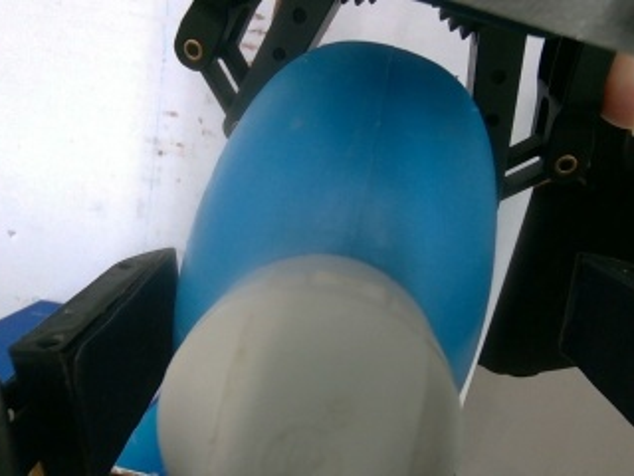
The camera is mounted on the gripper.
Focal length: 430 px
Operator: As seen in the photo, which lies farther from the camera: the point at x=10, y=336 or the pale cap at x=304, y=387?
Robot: The point at x=10, y=336.
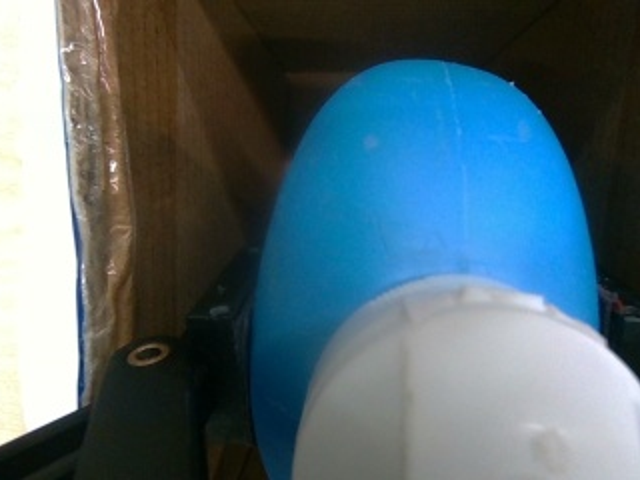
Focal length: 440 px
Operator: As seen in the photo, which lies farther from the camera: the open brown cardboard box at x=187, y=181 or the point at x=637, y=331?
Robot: The open brown cardboard box at x=187, y=181.
